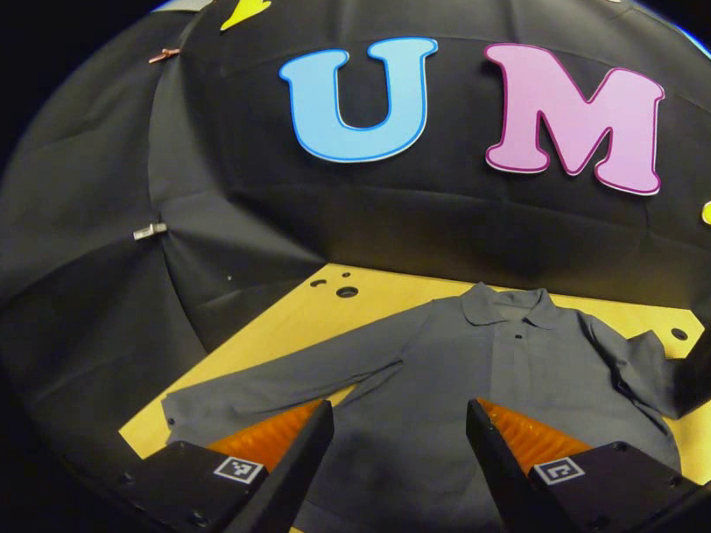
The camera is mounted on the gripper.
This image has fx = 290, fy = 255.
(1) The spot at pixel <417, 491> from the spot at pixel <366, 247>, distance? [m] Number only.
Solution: 0.596
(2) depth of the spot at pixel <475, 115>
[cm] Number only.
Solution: 39.5
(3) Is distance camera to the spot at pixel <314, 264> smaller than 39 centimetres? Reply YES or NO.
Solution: NO
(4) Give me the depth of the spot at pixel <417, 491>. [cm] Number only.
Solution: 20.6
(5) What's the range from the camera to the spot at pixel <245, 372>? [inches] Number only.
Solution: 16.7
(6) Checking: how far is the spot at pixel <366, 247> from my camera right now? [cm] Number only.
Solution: 69.9
